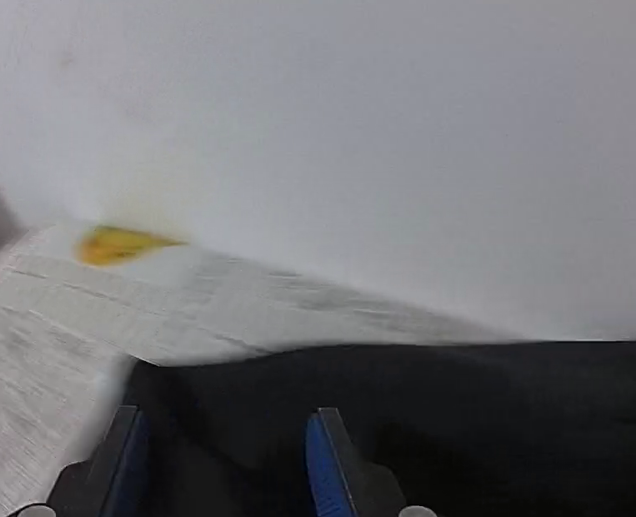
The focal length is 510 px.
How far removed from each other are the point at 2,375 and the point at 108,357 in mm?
52

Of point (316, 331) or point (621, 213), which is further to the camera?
point (316, 331)

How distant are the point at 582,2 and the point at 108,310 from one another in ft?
0.681

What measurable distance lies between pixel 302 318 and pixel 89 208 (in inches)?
4.74

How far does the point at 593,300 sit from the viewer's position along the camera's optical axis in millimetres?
155

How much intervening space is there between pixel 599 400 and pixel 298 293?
0.123m

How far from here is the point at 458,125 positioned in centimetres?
13.7

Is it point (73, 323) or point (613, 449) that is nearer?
point (613, 449)

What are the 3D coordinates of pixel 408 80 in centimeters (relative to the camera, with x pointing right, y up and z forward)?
(2.6, 4.9, 13.4)

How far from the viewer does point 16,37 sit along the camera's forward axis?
169 mm

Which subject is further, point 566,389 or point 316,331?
point 316,331

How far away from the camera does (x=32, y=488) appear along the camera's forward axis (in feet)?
0.493

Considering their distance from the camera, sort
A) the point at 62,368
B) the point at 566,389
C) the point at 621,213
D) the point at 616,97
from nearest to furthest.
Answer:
the point at 616,97 → the point at 621,213 → the point at 566,389 → the point at 62,368

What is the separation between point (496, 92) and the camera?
0.126 m

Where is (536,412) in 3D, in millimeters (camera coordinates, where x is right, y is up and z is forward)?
(75, -49, 155)

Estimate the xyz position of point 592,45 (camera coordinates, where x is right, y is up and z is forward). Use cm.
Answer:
(7.0, 5.2, 10.6)

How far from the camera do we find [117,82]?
171mm

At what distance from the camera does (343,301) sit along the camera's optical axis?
0.201 m

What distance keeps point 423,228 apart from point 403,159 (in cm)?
2.6

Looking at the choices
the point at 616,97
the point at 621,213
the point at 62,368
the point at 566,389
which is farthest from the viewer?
the point at 62,368

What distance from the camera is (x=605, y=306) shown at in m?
0.154

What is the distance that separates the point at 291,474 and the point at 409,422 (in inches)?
1.64

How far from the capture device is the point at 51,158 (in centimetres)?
21.6
